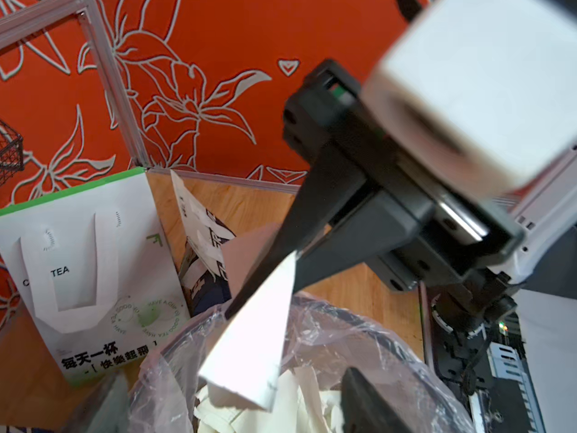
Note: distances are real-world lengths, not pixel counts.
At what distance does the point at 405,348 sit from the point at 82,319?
13.33 inches

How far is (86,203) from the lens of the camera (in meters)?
0.354

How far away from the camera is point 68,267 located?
14.26 inches

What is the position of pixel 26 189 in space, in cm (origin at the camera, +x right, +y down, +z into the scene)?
(-51.6, -5.0, 52.4)

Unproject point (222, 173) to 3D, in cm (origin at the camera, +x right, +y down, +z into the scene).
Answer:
(-19.3, -11.6, 86.2)

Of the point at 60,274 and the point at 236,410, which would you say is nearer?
the point at 236,410

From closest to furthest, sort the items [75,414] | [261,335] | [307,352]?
[75,414] < [261,335] < [307,352]

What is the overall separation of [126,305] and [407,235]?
1.346ft

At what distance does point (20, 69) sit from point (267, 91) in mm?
480

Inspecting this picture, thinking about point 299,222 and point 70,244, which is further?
point 70,244

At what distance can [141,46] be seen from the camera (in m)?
0.645

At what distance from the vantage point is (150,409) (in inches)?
8.54

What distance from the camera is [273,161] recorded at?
0.804 m

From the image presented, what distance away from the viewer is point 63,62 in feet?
1.853

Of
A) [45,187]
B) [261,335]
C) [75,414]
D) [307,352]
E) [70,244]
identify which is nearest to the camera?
[75,414]

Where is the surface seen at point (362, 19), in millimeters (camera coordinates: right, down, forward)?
(124, -324, 563)

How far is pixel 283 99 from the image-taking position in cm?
68.6

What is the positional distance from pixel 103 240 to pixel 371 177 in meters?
0.356

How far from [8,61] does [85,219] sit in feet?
1.175

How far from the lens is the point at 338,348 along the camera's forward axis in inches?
10.80

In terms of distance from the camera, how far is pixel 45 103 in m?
0.540

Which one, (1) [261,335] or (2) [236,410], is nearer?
(1) [261,335]

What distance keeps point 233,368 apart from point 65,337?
0.425 m
